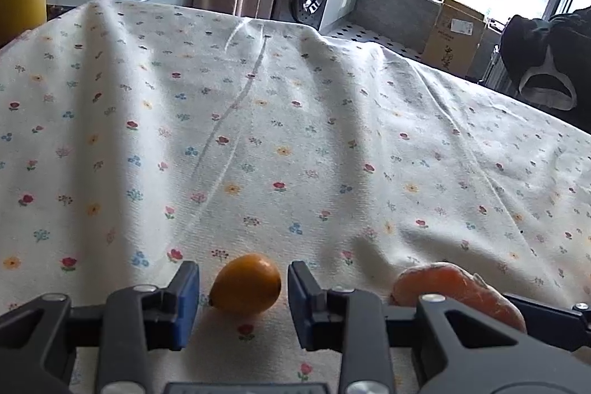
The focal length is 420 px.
* **the small orange kumquat width:** 0.025 m
* **camera depth of the small orange kumquat:** 0.157 m
* **the flowered tablecloth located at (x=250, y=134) distance from viewpoint:** 0.258 m
* **the yellow tape roll depth value:** 0.282 m
